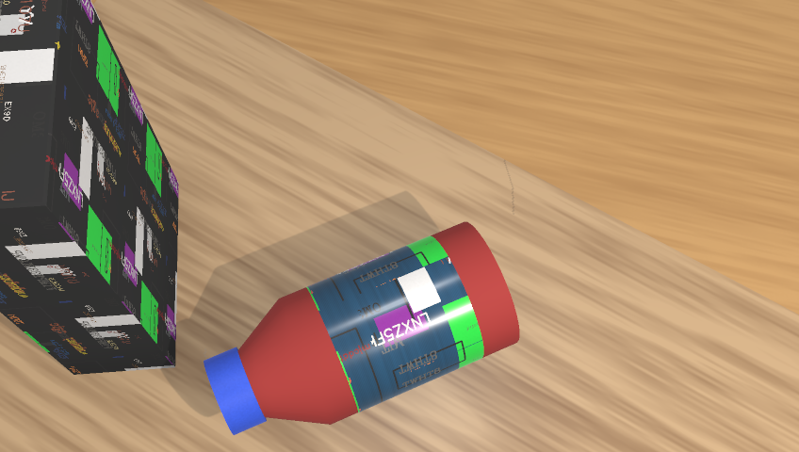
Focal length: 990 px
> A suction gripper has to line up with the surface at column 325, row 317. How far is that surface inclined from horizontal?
10°
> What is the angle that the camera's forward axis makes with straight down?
24°
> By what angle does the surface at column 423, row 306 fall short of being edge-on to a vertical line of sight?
76°
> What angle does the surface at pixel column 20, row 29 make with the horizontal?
0°
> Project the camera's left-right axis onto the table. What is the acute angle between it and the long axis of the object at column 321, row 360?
24°
